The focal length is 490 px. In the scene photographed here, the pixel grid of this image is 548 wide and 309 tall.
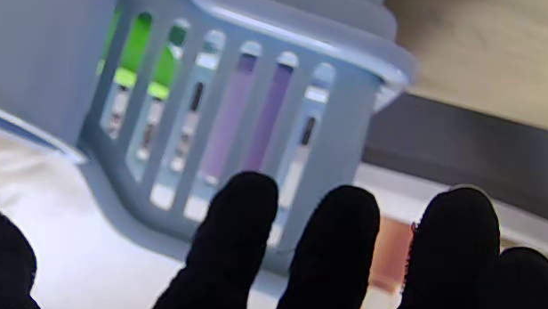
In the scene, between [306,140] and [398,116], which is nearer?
[306,140]

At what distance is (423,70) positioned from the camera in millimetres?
482

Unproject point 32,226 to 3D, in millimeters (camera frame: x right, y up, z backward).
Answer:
(-402, -119, -769)

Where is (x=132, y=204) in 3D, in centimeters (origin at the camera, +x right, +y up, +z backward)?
(-7.7, -2.7, -25.7)

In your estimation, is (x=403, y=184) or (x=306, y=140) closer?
(x=306, y=140)

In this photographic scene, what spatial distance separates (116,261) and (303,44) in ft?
1.885

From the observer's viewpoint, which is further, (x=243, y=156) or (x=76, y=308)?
(x=76, y=308)

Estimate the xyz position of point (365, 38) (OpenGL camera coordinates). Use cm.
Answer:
(4.4, 5.6, -25.3)

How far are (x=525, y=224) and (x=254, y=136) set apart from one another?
1.429ft

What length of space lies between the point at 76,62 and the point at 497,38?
0.277 m

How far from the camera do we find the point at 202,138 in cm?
26.3

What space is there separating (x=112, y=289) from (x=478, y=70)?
0.575 metres

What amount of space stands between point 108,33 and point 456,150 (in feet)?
1.496

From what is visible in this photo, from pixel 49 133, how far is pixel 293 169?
13.2 cm

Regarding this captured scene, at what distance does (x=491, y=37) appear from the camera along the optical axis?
359 millimetres

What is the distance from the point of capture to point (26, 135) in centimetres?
25.2

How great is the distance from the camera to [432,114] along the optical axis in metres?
0.615

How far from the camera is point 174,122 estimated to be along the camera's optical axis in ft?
0.867

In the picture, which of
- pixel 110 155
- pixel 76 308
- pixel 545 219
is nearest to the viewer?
pixel 110 155

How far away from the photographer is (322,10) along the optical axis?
0.264 meters

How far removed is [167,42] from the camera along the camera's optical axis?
0.271 metres

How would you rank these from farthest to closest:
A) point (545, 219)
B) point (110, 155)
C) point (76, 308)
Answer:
point (76, 308), point (545, 219), point (110, 155)

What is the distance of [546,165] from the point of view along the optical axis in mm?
573
